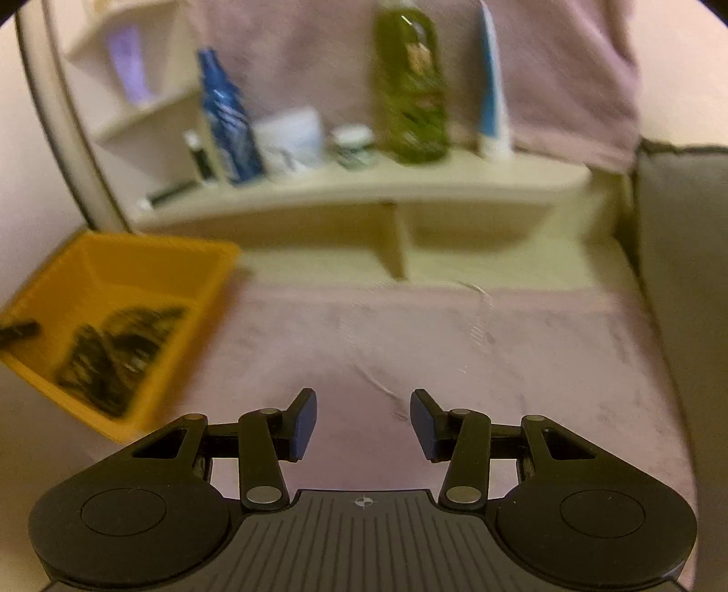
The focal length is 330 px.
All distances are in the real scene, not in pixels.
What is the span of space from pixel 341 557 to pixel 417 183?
250 millimetres

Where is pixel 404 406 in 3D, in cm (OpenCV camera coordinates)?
(2.8, 6.2, 22.4)

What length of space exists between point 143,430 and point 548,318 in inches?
12.70

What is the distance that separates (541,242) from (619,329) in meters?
0.144

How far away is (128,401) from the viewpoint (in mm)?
243

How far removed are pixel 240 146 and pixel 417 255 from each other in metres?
0.218

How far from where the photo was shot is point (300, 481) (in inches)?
7.68

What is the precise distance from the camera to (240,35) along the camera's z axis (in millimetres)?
243

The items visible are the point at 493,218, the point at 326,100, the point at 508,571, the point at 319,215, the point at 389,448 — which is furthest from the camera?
the point at 319,215

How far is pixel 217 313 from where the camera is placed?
33.0 centimetres

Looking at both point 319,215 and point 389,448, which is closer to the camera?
point 389,448

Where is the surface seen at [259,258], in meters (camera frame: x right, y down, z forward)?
(-0.128, -0.070, 0.409)

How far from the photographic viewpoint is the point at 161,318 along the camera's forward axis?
331 millimetres

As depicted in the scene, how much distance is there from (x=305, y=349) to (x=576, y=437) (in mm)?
232

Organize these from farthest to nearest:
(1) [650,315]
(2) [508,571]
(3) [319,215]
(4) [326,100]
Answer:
(3) [319,215] → (4) [326,100] → (1) [650,315] → (2) [508,571]

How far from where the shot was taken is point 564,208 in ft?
1.009

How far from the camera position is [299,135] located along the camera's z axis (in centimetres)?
27.4

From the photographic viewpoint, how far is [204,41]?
0.814ft

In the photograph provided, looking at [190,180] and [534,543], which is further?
[190,180]

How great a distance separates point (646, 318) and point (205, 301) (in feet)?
1.279

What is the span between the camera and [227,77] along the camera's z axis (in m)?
0.259

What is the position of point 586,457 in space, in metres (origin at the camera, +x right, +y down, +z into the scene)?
(0.054, 0.034, 0.064)
